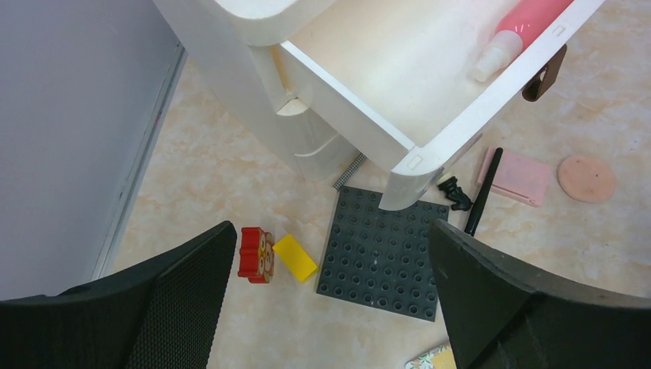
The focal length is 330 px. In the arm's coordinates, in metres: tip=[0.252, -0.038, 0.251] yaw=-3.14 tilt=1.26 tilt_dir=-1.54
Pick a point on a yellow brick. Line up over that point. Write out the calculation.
Yellow brick: pixel (302, 265)
Going straight down, the gripper lands at: (345, 282)
Offset right in the picture ≈ -0.046 m
Offset up in the picture ≈ 0.016 m
Picture right, in the arm's axes = (cos(yaw), sin(yaw)) = (cos(-3.14), sin(-3.14)) = (-1.000, -0.002)
Picture up, in the arm's axes = (-sin(yaw), cos(yaw)) = (0.002, -1.000)
Move = offset right * picture right + offset up * picture up = -0.046 * (-1.000, -0.002) + 0.016 * (0.002, -1.000) = (0.046, -0.016) m
Goal = tip + move = (0.252, -0.038) + (0.046, -0.016) = (0.298, -0.054) m
Distance to move = sqrt(0.046^2 + (-0.016)^2) = 0.049 m
Lined up before moving (within 0.02 m)? 0.049 >= 0.02, so no
